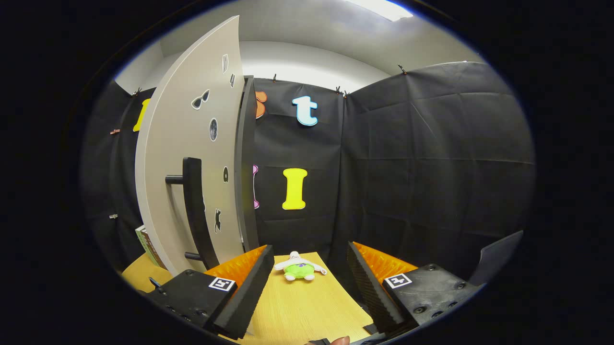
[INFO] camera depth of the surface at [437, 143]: 0.538 meters
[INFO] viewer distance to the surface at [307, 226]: 1.170 meters
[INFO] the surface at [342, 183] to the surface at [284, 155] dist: 0.517 meters
